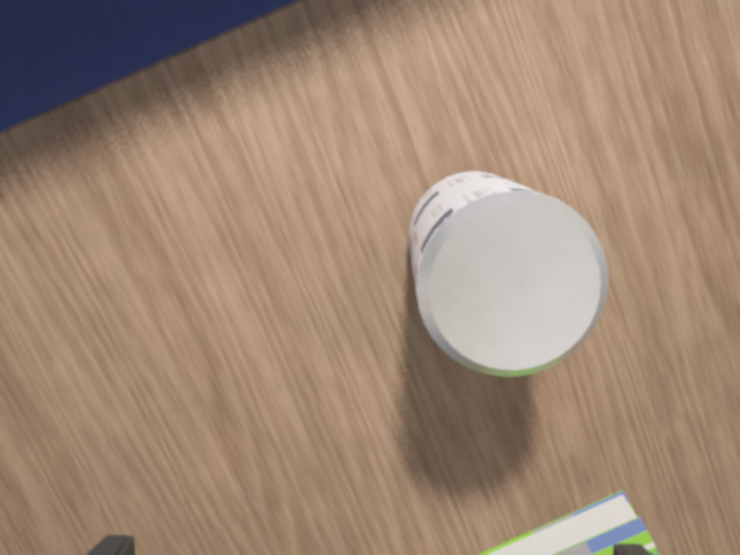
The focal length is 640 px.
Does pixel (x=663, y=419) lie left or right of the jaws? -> My answer: right.
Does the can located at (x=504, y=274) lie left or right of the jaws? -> My answer: right.
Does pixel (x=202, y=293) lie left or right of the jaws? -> My answer: left.
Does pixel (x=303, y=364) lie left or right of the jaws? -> My answer: left.
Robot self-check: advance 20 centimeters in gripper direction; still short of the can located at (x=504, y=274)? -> No.
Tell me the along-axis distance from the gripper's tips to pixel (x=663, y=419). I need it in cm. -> Roughly 22 centimeters ahead of the tips.
